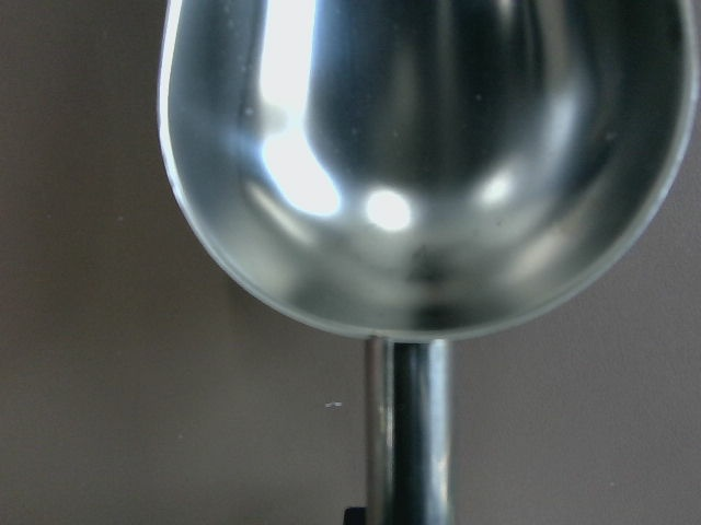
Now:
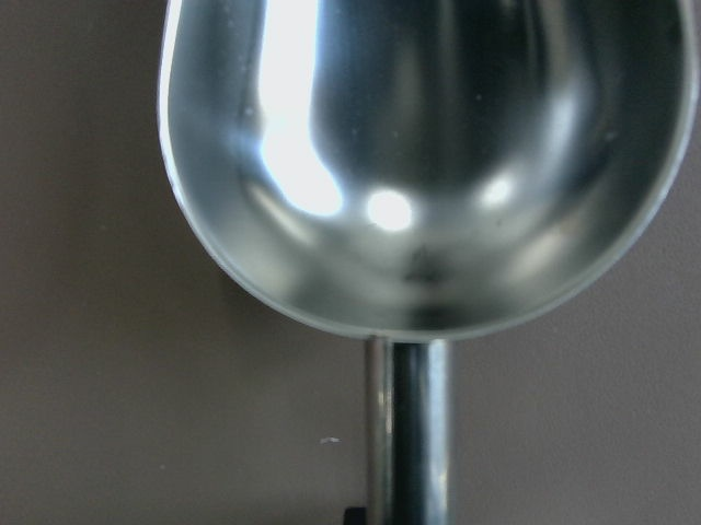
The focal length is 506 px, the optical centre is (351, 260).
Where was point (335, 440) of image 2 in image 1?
[331, 405]
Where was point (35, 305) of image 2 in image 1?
[53, 296]
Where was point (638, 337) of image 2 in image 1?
[590, 302]
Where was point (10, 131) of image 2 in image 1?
[25, 137]
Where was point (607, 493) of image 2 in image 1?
[570, 439]
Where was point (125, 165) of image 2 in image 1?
[133, 165]
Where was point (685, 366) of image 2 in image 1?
[631, 326]
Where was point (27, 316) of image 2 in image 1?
[46, 306]
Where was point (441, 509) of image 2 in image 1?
on the gripper
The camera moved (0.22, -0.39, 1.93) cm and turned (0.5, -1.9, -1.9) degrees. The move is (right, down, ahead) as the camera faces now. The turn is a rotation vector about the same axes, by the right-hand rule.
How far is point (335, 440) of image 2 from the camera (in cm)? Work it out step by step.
Match in image 1: (331, 405)
Lens distortion: small
Without the rotation = (331, 405) rotated by (-0.5, 1.9, 1.9) degrees = (343, 409)
Shift in y = 409 - 440 = -31 px
Pixels from centre = 409 - 260 = 149 px
Depth = (focal length × move down - pixels from centre × move ahead) / shift = (506 × (-0.39) - 149 × 1.93) / (-31) = (-197.34 - 287.57) / (-31) = -484.91 / (-31) = 15.6 cm
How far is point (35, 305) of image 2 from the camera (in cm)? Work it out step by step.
Match in image 1: (53, 296)
Lens distortion: small
Without the rotation = (53, 296) rotated by (-0.5, 1.9, 1.9) degrees = (74, 290)
Shift in x = 74 - 35 = 39 px
Pixels from centre = 74 - 351 = -277 px
Depth = (focal length × move right - pixels from centre × move ahead) / shift = (506 × 0.22 - (-277) × 1.93) / 39 = (111.32 - (-534.61)) / 39 = 645.93 / 39 = 16.6 cm
